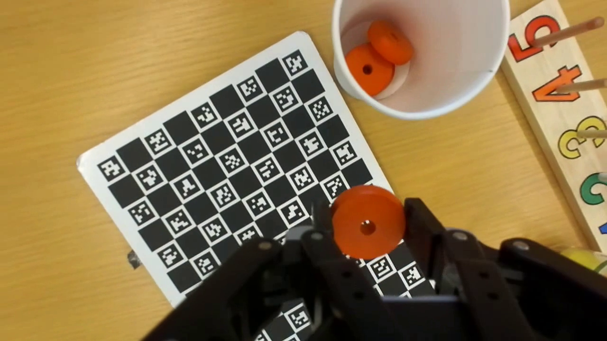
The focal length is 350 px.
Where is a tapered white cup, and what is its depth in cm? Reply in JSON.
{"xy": [448, 58], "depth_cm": 21.2}
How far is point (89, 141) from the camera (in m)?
0.276
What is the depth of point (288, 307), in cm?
28.6
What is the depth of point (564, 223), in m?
0.303
